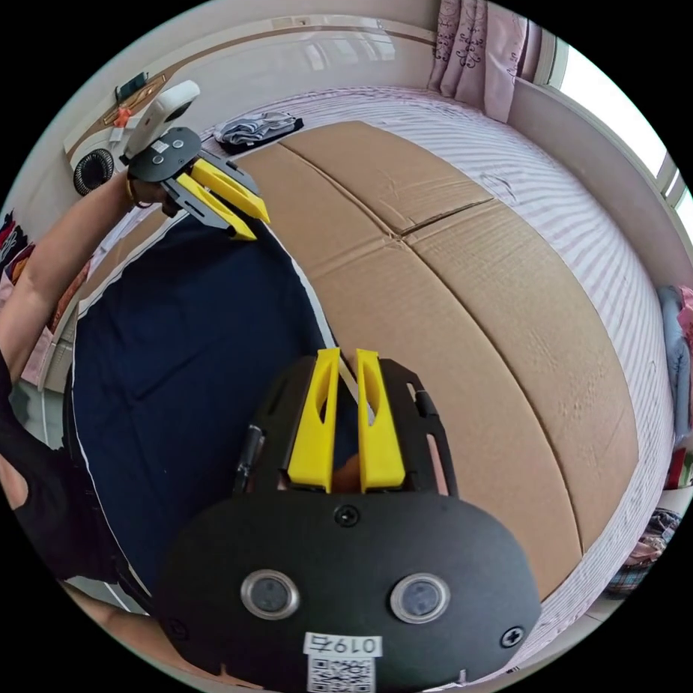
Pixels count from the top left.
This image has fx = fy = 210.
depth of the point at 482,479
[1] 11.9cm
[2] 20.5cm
[2] 20.5cm
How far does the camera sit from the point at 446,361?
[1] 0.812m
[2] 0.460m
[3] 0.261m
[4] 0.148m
[3] 0.261m
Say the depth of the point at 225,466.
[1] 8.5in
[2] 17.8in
[1] 8.5in
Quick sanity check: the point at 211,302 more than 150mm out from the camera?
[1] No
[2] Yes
[2] Yes
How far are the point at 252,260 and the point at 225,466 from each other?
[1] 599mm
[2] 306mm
[2] 306mm
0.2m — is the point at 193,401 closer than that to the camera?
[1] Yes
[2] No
[2] No
